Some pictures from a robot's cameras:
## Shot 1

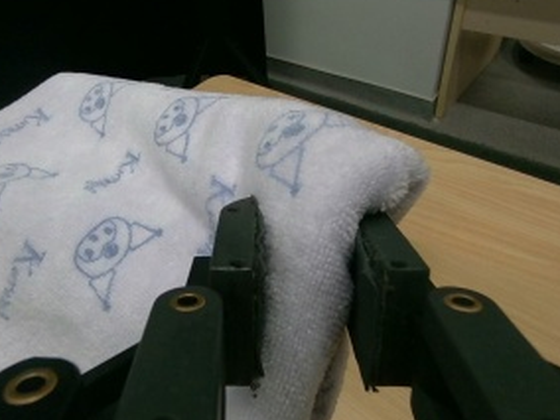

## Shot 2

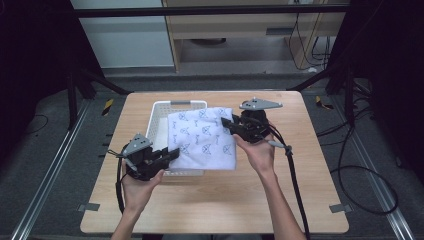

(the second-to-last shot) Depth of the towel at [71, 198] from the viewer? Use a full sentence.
The camera sees the towel at [71, 198] at a depth of 14cm.
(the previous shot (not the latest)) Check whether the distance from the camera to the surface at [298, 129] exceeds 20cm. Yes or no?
no
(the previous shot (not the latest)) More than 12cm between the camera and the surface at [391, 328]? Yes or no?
no
